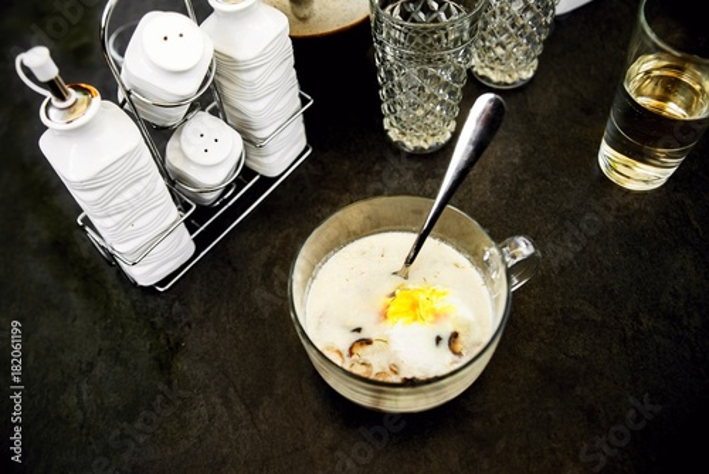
(1) Give me the depth of the glass soup mug.
Solution: The depth is 635 mm.
(2) Tell me the distance from the viewpoint to the metal spoon in cup.
Solution: Maybe 609 mm.
(3) Of the two, the spot at 572,60 and the yellow garnish on soup seen at 417,305, which one is farther back?
Solution: The spot at 572,60, I'd say.
(4) distance from camera to the white creamy soup seen at 399,308?
Solution: Around 605 mm.
